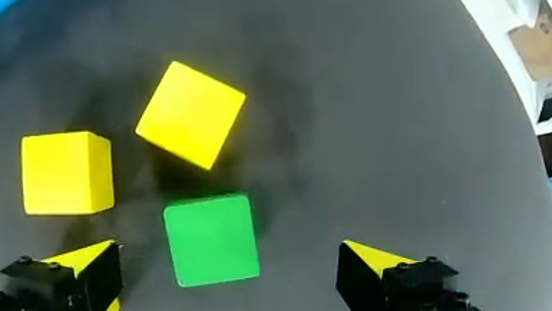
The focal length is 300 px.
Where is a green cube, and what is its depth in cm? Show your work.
Location: (211, 241)
Opposite edges: (169, 247), (254, 234)
Size in the image = √((254 − 169)² + (247 − 234)²) = 86 px
Real size ≈ 2.9 cm
Distance = focal length × real size / size in the image = 300 × 2.9 / 86 = 10.1 cm
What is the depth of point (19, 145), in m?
0.119
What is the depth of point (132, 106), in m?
0.127
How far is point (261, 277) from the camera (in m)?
0.123
